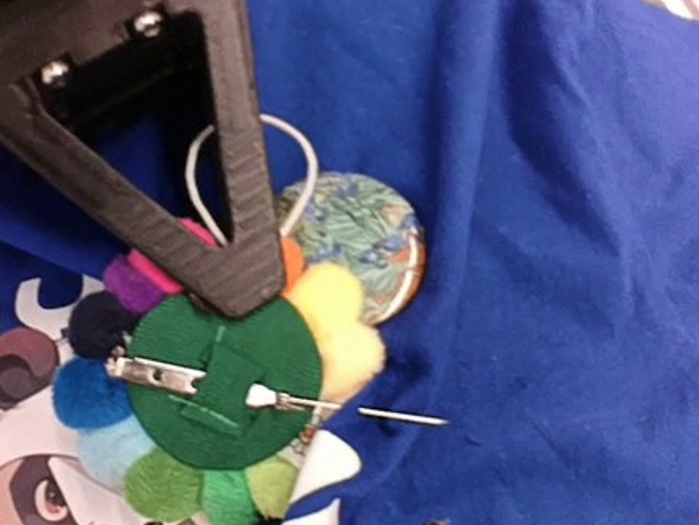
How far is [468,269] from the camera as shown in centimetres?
13.6

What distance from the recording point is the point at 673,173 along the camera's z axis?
14.8 centimetres

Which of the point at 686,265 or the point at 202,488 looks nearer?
the point at 202,488

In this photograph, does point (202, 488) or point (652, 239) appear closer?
point (202, 488)

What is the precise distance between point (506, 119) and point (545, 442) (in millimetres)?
86

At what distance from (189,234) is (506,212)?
8.0 cm

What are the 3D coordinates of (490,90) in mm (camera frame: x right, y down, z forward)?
(39, -47, 145)

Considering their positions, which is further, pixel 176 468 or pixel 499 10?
pixel 499 10

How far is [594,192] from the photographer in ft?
0.452

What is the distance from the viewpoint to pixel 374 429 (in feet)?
0.392

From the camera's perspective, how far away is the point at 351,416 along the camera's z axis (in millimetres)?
117

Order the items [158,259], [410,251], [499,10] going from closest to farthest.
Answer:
[158,259] → [410,251] → [499,10]

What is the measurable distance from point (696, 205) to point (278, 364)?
129 millimetres

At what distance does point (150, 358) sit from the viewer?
102mm

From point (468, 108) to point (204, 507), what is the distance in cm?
11.5

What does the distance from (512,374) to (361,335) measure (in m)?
0.043

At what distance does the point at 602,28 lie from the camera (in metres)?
0.166

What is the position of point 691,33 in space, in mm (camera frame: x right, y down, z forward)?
(133, -86, 174)

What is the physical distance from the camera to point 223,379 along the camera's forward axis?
0.103 metres

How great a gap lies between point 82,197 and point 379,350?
67 mm

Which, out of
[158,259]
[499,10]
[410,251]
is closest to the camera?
[158,259]

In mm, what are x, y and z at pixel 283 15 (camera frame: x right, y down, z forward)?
(-19, -76, 158)

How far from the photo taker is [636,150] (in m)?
0.150
